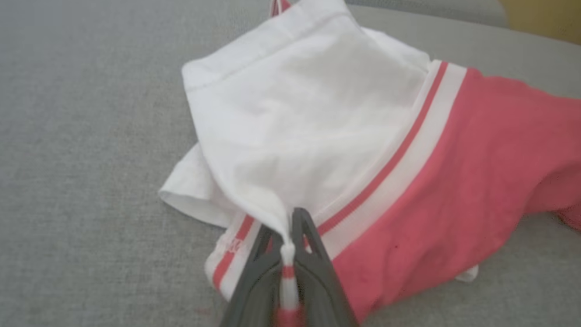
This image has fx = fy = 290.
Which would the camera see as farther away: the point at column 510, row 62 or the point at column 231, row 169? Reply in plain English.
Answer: As for the point at column 510, row 62 and the point at column 231, row 169, the farther away is the point at column 510, row 62.
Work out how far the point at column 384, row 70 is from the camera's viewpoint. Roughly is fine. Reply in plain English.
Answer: From the viewpoint of this photo, the point at column 384, row 70 is 140 mm away.
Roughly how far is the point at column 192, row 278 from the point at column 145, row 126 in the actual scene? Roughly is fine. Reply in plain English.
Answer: Taking depth into account, the point at column 192, row 278 and the point at column 145, row 126 are 87 mm apart.
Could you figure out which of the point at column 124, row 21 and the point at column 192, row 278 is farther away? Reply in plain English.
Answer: Of the two, the point at column 124, row 21 and the point at column 192, row 278, the farther is the point at column 124, row 21.
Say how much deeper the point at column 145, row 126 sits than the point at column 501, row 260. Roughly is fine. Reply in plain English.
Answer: Measured from the camera, the point at column 145, row 126 sits behind the point at column 501, row 260 by 23 mm.
